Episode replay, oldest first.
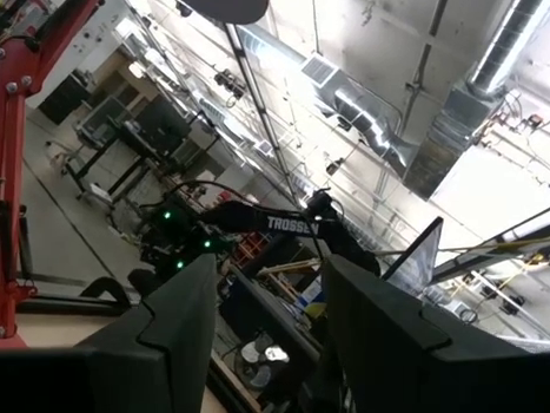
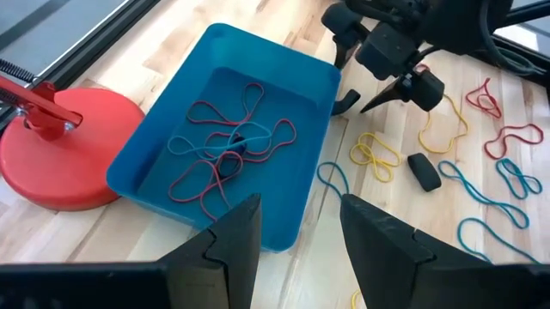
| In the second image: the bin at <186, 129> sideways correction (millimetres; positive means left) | +131 |
